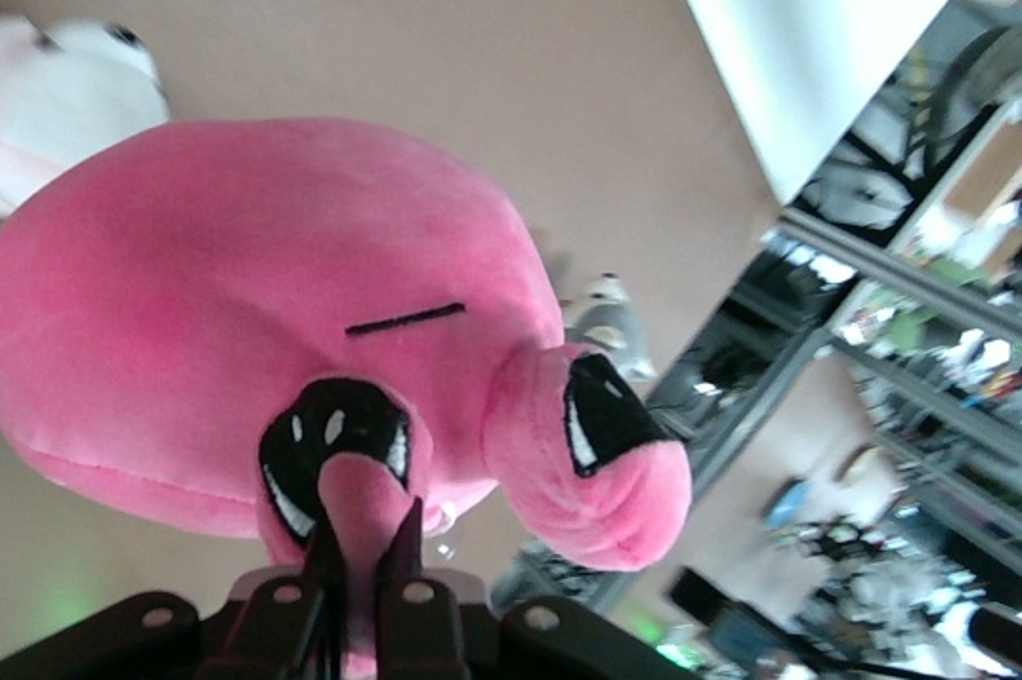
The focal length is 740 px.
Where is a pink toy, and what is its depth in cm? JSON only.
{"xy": [268, 329], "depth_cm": 18.5}
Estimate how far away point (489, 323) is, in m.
0.193
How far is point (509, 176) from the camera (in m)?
0.812
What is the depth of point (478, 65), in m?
0.707
